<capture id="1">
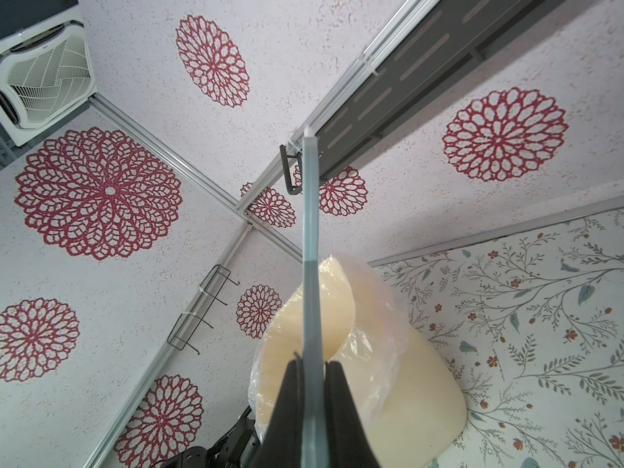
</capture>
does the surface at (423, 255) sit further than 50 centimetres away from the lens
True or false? true
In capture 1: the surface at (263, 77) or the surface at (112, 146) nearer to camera the surface at (263, 77)
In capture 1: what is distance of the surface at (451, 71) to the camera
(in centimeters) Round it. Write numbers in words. thirty centimetres
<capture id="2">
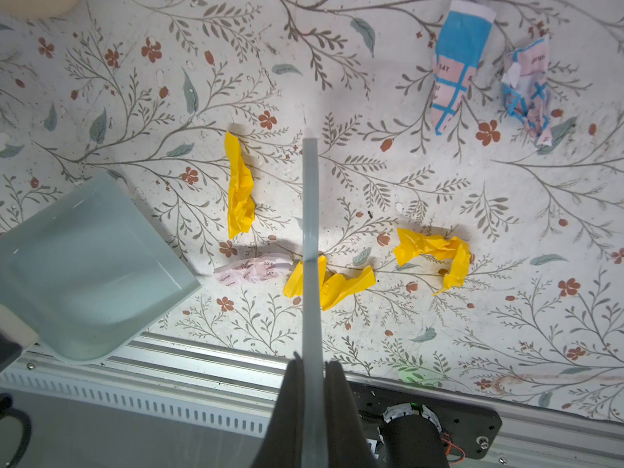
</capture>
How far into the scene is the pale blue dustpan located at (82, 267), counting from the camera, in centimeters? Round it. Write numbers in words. twenty-five centimetres
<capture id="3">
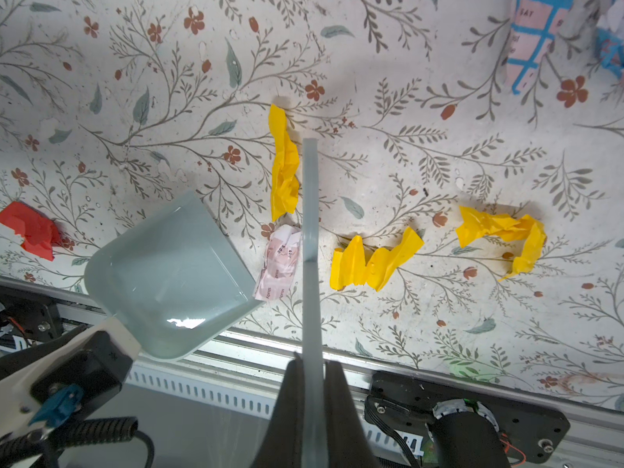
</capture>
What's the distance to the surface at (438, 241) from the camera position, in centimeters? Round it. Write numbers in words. twenty-three centimetres
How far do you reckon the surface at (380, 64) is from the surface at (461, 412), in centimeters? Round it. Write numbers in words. thirty-two centimetres
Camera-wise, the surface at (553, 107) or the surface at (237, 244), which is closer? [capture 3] the surface at (553, 107)
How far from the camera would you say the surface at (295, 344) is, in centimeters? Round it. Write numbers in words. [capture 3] thirty centimetres
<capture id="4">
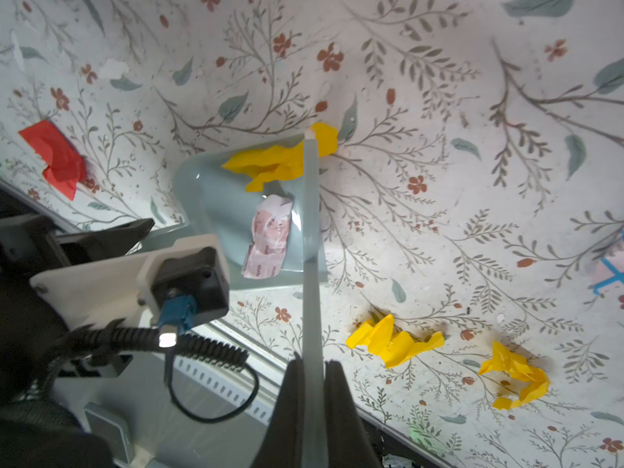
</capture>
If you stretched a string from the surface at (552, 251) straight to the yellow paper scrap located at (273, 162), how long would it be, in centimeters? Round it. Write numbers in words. twenty-two centimetres
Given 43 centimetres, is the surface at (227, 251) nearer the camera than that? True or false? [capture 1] false
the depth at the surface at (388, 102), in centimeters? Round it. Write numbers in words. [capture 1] thirty-eight centimetres
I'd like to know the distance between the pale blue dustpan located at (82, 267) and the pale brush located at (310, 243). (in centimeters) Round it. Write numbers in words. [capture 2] twenty-five centimetres
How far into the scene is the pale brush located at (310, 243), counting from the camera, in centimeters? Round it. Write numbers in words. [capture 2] twelve centimetres
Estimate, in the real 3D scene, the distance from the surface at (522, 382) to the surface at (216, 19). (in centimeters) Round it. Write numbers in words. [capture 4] thirty-nine centimetres
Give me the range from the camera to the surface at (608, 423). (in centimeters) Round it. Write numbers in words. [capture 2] twenty-nine centimetres
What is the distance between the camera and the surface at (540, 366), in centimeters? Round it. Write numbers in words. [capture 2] twenty-eight centimetres
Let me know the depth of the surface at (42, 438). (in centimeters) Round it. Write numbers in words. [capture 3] twelve centimetres
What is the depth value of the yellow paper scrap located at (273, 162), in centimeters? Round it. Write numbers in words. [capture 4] twenty centimetres
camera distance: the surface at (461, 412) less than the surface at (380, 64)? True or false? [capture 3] false
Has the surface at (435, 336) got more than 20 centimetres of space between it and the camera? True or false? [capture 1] true
